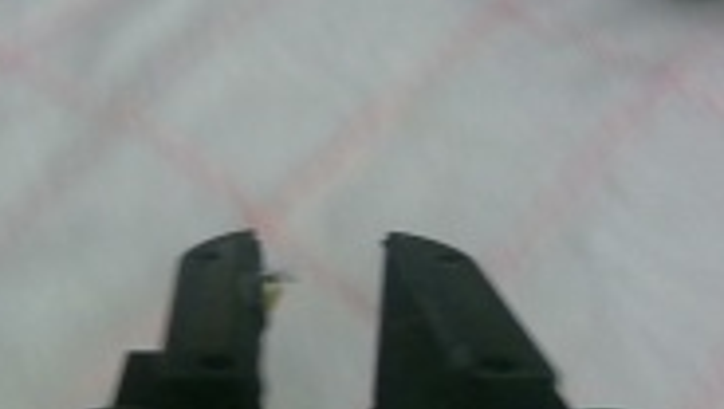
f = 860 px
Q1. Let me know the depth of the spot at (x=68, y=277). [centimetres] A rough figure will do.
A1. 18 cm

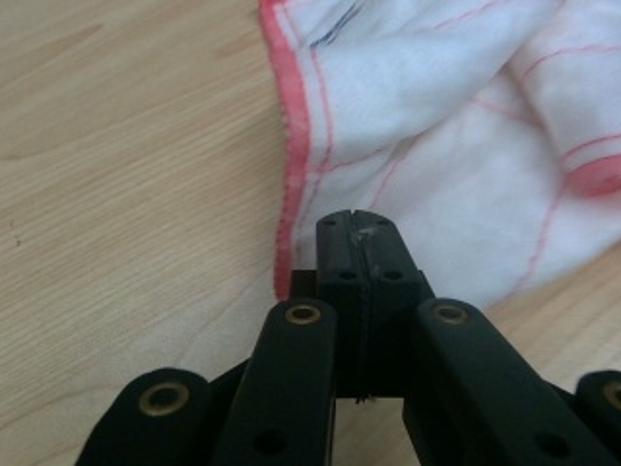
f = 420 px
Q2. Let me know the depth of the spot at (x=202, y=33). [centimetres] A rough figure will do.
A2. 18 cm

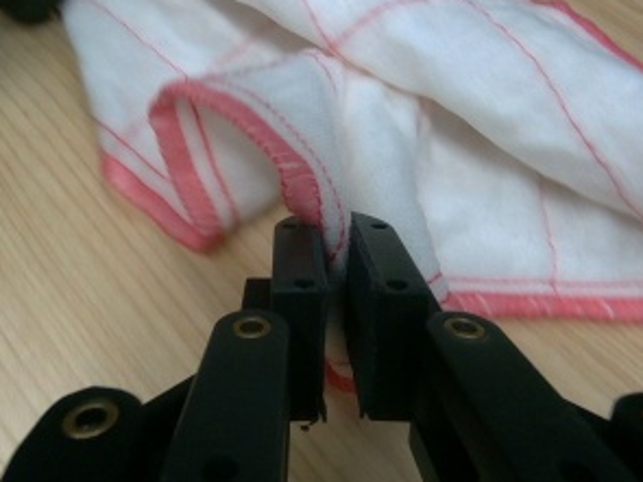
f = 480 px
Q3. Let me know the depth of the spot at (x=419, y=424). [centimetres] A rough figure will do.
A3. 8 cm

